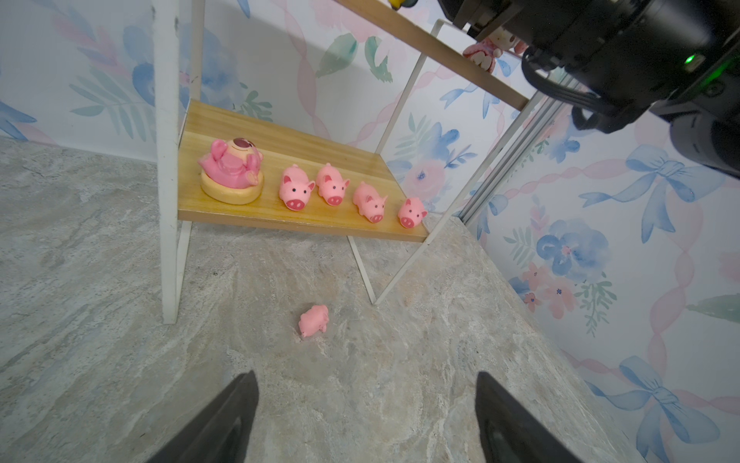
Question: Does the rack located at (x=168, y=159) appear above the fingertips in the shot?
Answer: Yes.

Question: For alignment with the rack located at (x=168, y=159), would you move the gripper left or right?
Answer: Pretty sure it's left.

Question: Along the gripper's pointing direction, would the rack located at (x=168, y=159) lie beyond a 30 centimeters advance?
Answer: no

